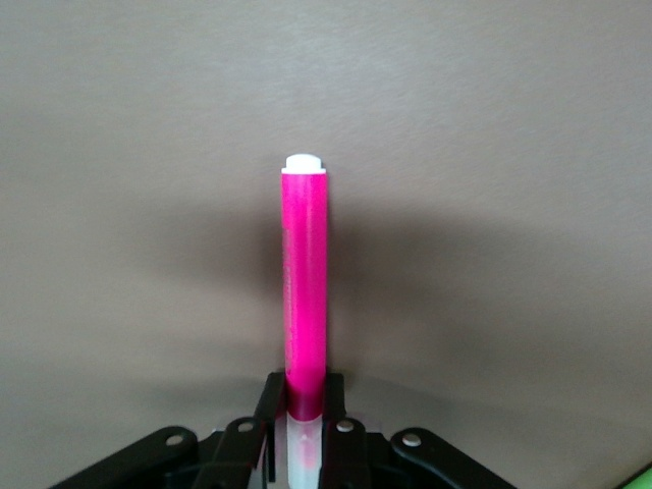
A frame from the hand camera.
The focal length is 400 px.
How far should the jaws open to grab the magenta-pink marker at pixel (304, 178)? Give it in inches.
That'd be about 0.6 in.
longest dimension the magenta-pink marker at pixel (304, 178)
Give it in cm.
I'd say 9.6 cm.
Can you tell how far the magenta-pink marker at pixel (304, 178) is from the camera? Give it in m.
Roughly 0.124 m from the viewpoint.
